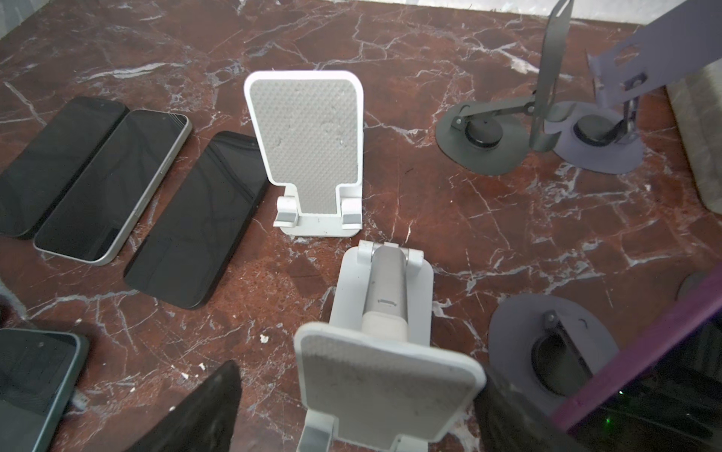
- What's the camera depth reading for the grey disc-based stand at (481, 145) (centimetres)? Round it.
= 23
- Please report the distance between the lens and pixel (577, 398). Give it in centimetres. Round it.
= 10
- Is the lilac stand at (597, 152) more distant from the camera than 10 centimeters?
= yes
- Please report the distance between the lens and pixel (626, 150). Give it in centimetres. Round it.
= 23
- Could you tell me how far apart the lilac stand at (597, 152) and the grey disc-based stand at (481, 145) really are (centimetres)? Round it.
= 10
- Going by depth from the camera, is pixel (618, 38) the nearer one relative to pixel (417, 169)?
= no
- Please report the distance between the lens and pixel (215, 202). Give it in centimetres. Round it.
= 21
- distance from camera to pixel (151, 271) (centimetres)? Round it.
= 19
